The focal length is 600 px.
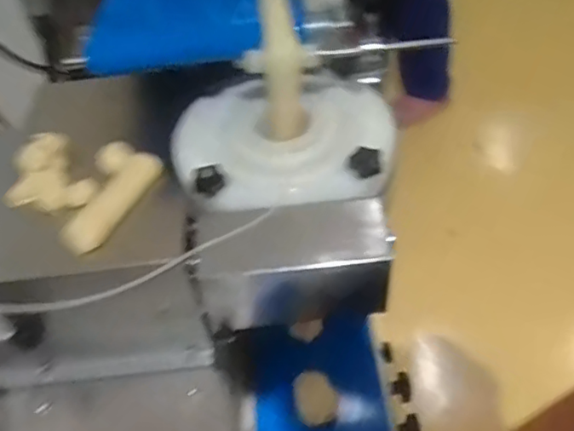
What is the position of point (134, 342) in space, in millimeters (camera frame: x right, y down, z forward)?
(-196, 163, 768)

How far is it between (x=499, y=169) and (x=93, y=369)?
5.994 feet

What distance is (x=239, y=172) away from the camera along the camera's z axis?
2.234 ft

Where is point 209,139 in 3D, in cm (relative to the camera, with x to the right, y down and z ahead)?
(-9.4, -9.2, 72.2)

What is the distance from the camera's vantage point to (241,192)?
0.682 metres

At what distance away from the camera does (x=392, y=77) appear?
2056 mm

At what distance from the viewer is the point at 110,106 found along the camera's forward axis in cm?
83.2

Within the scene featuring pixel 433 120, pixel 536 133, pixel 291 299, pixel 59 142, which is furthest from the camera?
pixel 433 120

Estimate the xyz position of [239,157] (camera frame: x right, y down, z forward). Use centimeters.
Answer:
(-5.5, -6.8, 69.6)

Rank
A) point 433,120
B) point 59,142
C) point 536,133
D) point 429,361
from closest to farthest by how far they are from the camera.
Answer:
point 59,142
point 429,361
point 536,133
point 433,120

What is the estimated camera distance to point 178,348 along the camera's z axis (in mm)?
770

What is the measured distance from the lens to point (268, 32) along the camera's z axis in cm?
66.9

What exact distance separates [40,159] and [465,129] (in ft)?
5.493

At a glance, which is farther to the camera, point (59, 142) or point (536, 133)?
point (536, 133)

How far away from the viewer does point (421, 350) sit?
1592 millimetres

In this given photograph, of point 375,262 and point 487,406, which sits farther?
point 487,406

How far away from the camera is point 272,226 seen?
634 millimetres

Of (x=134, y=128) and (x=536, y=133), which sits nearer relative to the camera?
(x=134, y=128)

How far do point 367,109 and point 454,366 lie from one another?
1.049 metres

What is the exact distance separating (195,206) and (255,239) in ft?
0.354

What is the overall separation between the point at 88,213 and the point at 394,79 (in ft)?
5.125

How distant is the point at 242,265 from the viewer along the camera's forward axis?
0.642m

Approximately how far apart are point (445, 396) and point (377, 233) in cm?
112.1
